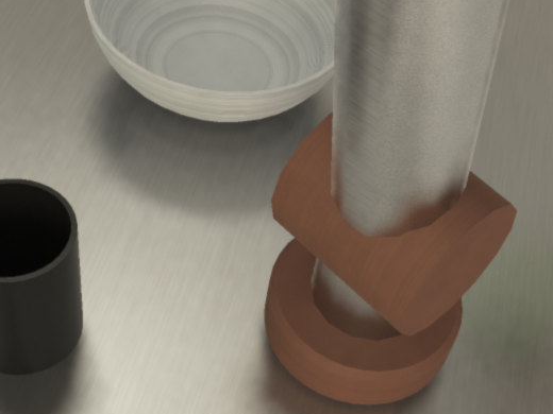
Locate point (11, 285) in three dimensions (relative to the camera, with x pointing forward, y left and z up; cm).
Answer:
(50.5, 12.9, -3.8)

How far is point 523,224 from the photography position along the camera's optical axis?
68.4 cm

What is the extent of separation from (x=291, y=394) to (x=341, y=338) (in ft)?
0.15

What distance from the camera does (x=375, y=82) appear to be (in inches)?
15.59

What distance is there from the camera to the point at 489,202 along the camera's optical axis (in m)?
0.49

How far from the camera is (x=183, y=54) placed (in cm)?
74.4

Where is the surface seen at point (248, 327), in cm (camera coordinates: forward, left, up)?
(60.7, 1.7, -7.2)

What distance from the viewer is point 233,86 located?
0.73 metres

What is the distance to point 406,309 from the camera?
49.2 centimetres

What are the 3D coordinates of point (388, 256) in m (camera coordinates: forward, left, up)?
(0.490, -0.054, -0.024)

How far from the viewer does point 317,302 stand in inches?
22.69

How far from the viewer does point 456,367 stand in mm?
605

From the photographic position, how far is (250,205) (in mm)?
667

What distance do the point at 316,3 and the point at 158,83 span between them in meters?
0.16
